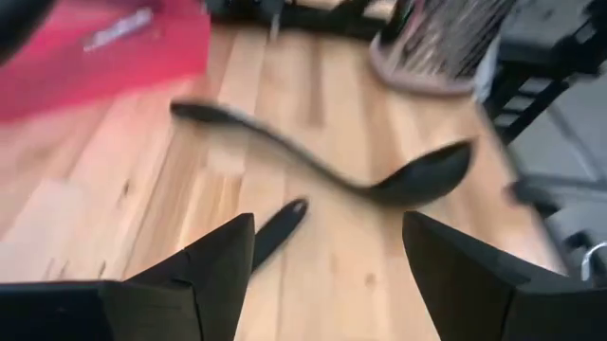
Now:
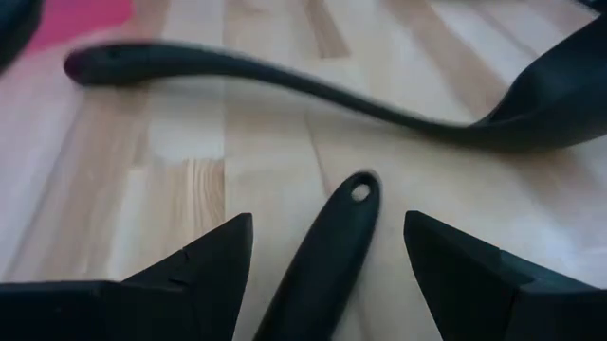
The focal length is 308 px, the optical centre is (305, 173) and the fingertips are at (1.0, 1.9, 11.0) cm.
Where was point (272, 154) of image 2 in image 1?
[265, 179]
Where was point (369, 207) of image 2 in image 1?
[299, 215]
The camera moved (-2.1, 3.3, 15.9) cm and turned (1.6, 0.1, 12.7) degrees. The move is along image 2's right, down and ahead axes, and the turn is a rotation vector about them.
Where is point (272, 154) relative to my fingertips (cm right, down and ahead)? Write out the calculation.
In image 1: (265, 179)
Lens distortion: small
Without the rotation = (265, 179) rotated by (-1.6, -0.1, -12.7) degrees = (268, 196)
Parallax in y = 196 − 154 = 42 px
Pixels from centre = 196 − 173 = 23 px
Depth = (focal length × move down − pixels from centre × move ahead) / parallax = (308 × 3.3 − 23 × 15.9) / 42 = (1016.4 − 365.7) / 42 = 650.7 / 42 = 15.5 cm
Right of the camera = (x − centre x) × depth / focal length = (272 − 305) × 15.5 / 308 = -1.7 cm
Down from the camera = (y − centre y) × depth / focal length = (154 − 173) × 15.5 / 308 = -1.0 cm
From the fingertips = (right, down, depth) − fingertips = (-1.7, -1.0, 15.5) − (1.0, 1.9, 11.0) = (-2.7, -2.9, 4.5) cm
Is that point where the fingertips would close? no
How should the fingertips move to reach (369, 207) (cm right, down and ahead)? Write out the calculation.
In image 1: (299, 215)
Lens distortion: small
Without the rotation = (299, 215) rotated by (-1.6, -0.1, -12.7) degrees = (309, 224)
Parallax in x = 309 − 369 = -60 px
Pixels from centre = 309 − 305 = 4 px
Depth = (focal length × move right − pixels from centre × move ahead) / parallax = (308 × (-2.1) − 4 × 15.9) / (-60) = (-646.8 − 63.6) / (-60) = -710.4 / (-60) = 11.8 cm
Right of the camera = (x − centre x) × depth / focal length = (369 − 305) × 11.8 / 308 = 2.5 cm
Down from the camera = (y − centre y) × depth / focal length = (207 − 173) × 11.8 / 308 = 1.3 cm
From the fingertips = (right, down, depth) − fingertips = (2.5, 1.3, 11.8) − (1.0, 1.9, 11.0) = (1.5, -0.6, 0.8) cm
Is that point where the fingertips would close? maybe
